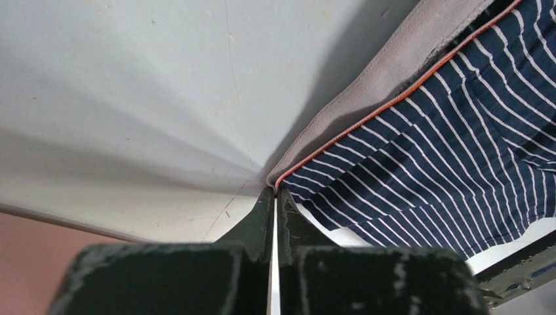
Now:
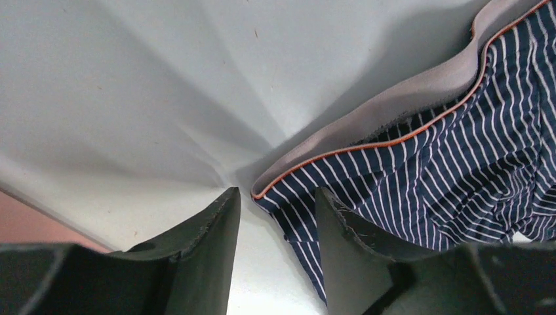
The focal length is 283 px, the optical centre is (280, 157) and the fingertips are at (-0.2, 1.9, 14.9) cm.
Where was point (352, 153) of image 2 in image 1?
[381, 117]
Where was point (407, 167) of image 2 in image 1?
[459, 111]
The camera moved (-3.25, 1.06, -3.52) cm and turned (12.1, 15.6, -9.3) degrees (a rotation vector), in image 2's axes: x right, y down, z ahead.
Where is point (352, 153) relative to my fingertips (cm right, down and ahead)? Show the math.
Match in image 1: (381, 117)
Lens distortion: small
Without the rotation = (381, 117) rotated by (-12.1, -15.6, 9.3) degrees = (300, 188)
Shift in x = 300 - 352 = -52 px
Pixels from centre = 300 - 280 = 20 px
Depth = (focal length × move right - pixels from centre × move ahead) / shift = (283 × (-3.25) - 20 × (-3.52)) / (-52) = (-919.75 - (-70.4)) / (-52) = -849.35 / (-52) = 16.3 cm
Right of the camera = (x - centre x) × depth / focal length = (352 - 280) × 16.3 / 283 = 4.1 cm
Down from the camera = (y - centre y) × depth / focal length = (153 - 157) × 16.3 / 283 = -0.2 cm
From the fingertips = (right, down, depth) - fingertips = (4.1, -0.2, 16.3) - (-0.2, 1.9, 14.9) = (4.3, -2.1, 1.4) cm
Between the fingers? no
